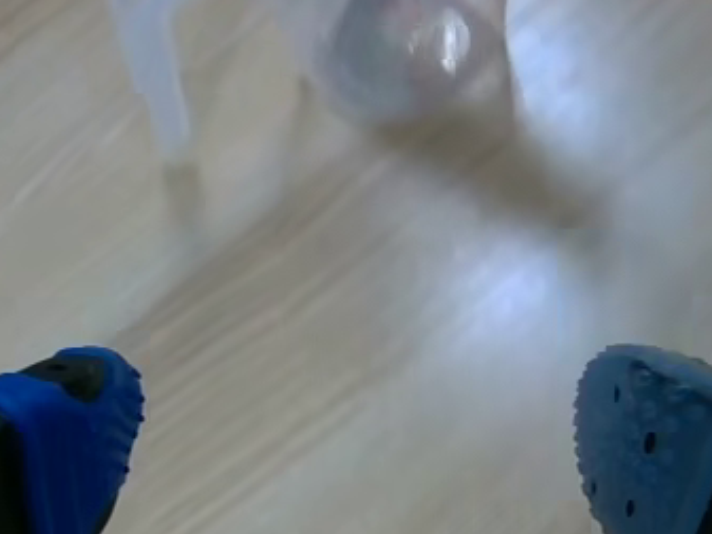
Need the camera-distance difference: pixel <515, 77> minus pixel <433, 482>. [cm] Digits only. 5.9
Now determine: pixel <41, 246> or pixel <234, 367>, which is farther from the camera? pixel <41, 246>
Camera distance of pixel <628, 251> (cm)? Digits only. 26.3
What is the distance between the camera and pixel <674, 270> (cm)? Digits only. 25.7
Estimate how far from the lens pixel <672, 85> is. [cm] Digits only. 28.6
